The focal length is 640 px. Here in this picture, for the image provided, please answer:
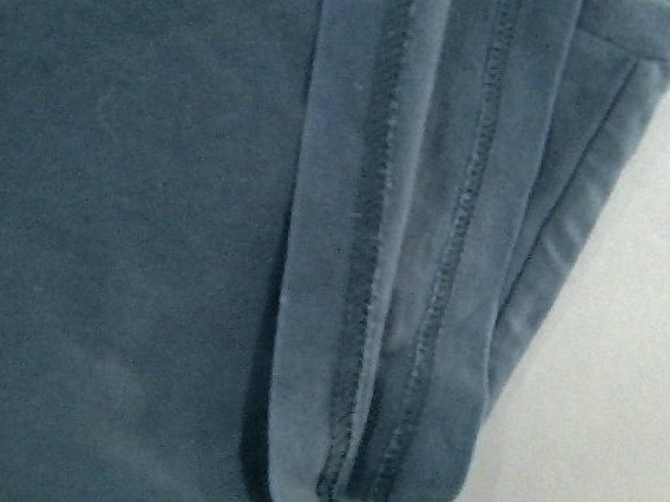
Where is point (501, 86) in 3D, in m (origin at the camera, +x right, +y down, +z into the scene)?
(0.044, -0.044, 0.173)

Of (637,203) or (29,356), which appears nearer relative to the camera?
(29,356)

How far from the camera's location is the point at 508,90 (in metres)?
0.174

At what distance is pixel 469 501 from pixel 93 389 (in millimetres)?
108

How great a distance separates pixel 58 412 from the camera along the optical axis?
5.69 inches

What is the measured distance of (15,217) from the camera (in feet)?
0.470

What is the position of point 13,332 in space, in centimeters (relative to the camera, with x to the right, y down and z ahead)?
(-7.3, 1.8, 14.2)

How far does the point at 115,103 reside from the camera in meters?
0.149

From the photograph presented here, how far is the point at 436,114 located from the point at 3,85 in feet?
0.343

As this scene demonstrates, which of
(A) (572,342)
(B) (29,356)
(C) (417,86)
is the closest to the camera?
(B) (29,356)

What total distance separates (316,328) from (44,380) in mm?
64

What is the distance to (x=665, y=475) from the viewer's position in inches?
7.81

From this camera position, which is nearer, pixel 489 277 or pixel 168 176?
pixel 168 176

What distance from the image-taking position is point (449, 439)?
16.5cm

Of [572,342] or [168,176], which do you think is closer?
[168,176]

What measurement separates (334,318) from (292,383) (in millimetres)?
19

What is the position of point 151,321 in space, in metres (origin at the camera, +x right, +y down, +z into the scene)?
(-0.044, 0.017, 0.151)

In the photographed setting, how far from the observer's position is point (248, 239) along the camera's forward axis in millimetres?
156

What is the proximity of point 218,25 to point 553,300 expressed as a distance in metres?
0.116

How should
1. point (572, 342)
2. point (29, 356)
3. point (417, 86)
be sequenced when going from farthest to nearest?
point (572, 342), point (417, 86), point (29, 356)

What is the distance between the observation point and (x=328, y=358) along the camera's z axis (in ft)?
0.521

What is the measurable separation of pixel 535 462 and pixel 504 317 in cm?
4.6

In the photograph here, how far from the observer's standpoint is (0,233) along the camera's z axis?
0.142 m
